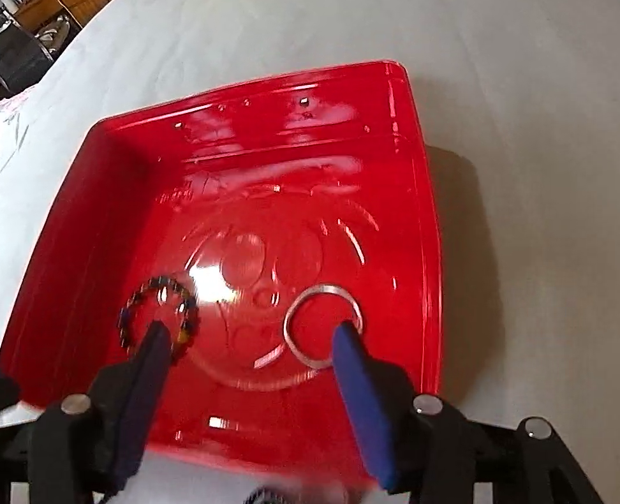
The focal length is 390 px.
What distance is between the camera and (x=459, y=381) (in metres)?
0.19

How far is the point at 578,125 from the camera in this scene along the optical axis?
24.8 cm

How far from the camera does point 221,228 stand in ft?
0.90

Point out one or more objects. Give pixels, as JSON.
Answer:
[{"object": "beaded bracelet", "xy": [158, 320]}, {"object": "red tray", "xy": [415, 173]}]

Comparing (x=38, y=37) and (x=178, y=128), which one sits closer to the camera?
(x=178, y=128)

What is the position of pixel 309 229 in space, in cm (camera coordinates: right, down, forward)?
(0.0, -1.5, 25.7)

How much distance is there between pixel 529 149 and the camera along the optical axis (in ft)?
0.81

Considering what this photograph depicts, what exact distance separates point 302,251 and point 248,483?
0.476 ft

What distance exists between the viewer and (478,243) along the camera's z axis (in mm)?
224

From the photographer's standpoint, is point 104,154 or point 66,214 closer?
point 66,214

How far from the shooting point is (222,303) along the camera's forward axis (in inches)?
9.62

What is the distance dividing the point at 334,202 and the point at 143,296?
0.15 meters

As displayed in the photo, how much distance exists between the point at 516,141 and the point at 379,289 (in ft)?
0.51

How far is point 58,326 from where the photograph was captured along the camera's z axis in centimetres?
23.3

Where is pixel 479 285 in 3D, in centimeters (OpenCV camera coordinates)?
(9.8, 2.0, 21.2)

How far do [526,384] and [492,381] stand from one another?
21 millimetres

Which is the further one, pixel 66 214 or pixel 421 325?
pixel 66 214

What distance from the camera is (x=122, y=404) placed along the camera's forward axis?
2.86 inches
